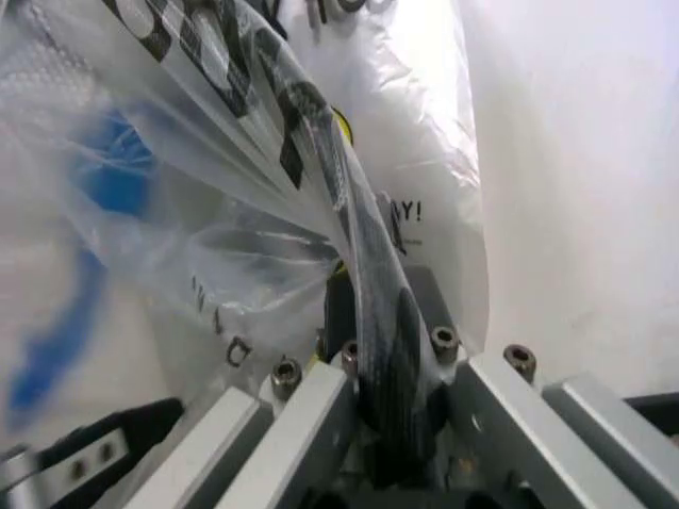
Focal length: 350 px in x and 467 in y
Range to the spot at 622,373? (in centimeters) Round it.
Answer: about 46 centimeters
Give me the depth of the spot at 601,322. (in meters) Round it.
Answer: about 0.43 meters
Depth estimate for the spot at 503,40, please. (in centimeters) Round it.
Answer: about 33 centimeters
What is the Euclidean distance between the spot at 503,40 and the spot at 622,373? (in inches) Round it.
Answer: about 15 inches
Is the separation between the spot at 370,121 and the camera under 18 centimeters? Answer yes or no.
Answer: no
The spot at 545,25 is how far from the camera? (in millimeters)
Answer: about 321 millimeters
